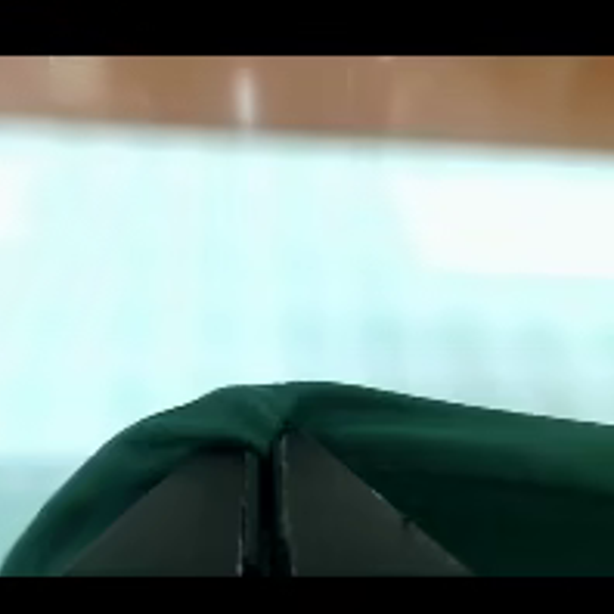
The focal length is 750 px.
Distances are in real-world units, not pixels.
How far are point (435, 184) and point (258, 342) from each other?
0.277m

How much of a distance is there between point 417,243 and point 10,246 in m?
0.400

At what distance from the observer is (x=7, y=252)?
694mm

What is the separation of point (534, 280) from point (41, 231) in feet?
1.616

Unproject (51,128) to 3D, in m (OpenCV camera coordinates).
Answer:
(-0.269, -0.188, 0.778)

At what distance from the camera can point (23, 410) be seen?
0.617m

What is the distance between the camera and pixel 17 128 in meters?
0.771

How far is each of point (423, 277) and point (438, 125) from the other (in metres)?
0.191

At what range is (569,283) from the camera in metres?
0.771

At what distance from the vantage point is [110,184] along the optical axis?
2.466 ft

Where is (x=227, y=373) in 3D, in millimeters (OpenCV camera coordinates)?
(-71, 60, 665)

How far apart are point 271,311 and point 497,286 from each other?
0.761 ft

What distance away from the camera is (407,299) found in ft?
2.424

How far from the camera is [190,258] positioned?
2.367ft

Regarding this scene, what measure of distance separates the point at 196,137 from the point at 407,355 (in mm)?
325

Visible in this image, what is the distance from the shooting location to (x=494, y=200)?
815mm

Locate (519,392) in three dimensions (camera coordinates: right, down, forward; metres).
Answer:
(0.197, 0.080, 0.700)

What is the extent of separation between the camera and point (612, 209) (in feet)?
2.725
